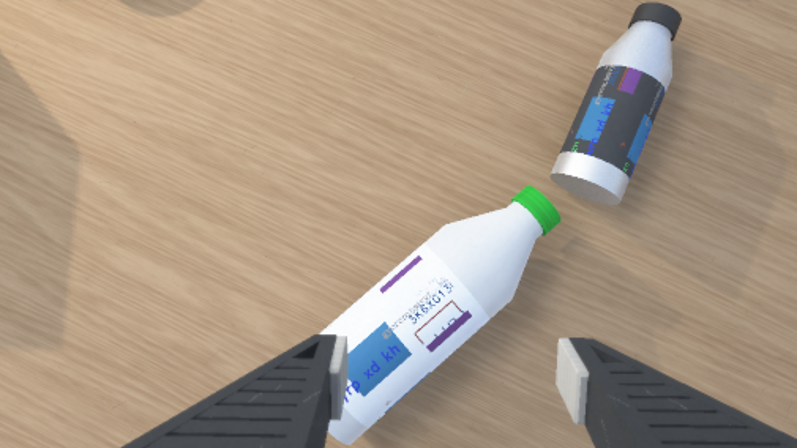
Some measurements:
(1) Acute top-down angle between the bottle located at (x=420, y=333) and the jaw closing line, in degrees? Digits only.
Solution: 41
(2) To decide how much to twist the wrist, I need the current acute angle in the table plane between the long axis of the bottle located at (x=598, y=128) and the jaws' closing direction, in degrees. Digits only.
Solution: 65
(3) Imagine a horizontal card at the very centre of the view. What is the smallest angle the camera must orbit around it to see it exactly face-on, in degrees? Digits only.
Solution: 5
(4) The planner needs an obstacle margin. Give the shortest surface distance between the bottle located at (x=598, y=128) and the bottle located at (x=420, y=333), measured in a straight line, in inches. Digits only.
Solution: 0.7
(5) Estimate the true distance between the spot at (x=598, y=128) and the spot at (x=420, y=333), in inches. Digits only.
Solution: 6.5
